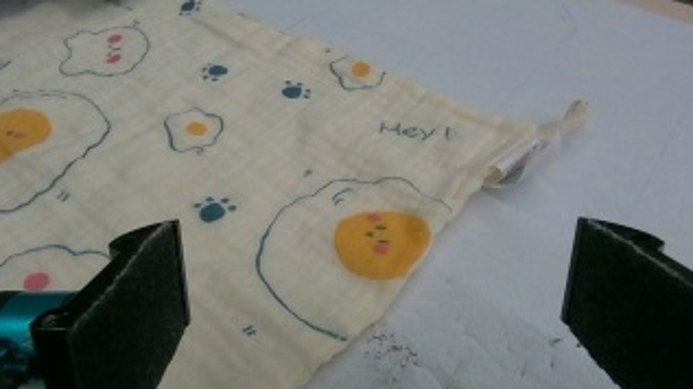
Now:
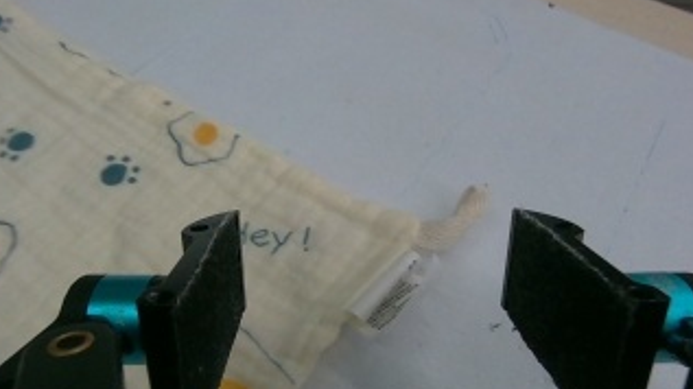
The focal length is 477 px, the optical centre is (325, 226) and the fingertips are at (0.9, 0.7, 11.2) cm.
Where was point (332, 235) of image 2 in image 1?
[468, 131]
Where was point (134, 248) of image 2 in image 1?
[314, 133]
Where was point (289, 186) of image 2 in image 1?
[429, 103]
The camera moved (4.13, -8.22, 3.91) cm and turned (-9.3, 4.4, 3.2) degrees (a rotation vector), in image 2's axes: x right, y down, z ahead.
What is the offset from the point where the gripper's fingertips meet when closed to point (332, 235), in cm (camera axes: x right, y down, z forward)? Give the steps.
Match in image 1: (468, 131)
Lens distortion: small
Without the rotation = (468, 131) rotated by (9.3, -4.4, -3.2) degrees = (427, 43)
Parallax in y = 43 - 235 = -192 px
Pixels from centre = 43 - 226 = -183 px
Depth = (focal length × move down - pixels from centre × move ahead) / parallax = (477 × (-8.22) - (-183) × 3.91) / (-192) = (-3920.94 - (-715.53)) / (-192) = -3205.41 / (-192) = 16.7 cm
Right of the camera = (x - centre x) × depth / focal length = (332 - 325) × 16.7 / 477 = 0.2 cm
Down from the camera = (y - centre y) × depth / focal length = (235 - 226) × 16.7 / 477 = 0.3 cm
Offset = (right, down, depth) - fingertips = (0.2, 0.3, 16.7) - (0.9, 0.7, 11.2) = (-0.7, -0.4, 5.5) cm
Is that point where the fingertips would close? no
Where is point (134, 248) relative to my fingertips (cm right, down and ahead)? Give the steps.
Match in image 1: (314, 133)
Lens distortion: small
Without the rotation = (314, 133) rotated by (9.3, -4.4, -3.2) degrees = (268, 50)
Parallax in y = 50 - 248 = -198 px
Pixels from centre = 50 - 226 = -176 px
Depth = (focal length × move down - pixels from centre × move ahead) / parallax = (477 × (-8.22) - (-176) × 3.91) / (-198) = (-3920.94 - (-688.16)) / (-198) = -3232.78 / (-198) = 16.3 cm
Right of the camera = (x - centre x) × depth / focal length = (134 - 325) × 16.3 / 477 = -6.5 cm
Down from the camera = (y - centre y) × depth / focal length = (248 - 226) × 16.3 / 477 = 0.8 cm
Offset = (right, down, depth) - fingertips = (-6.5, 0.8, 16.3) - (0.9, 0.7, 11.2) = (-7.4, 0.1, 5.1) cm
Is that point where the fingertips would close? no
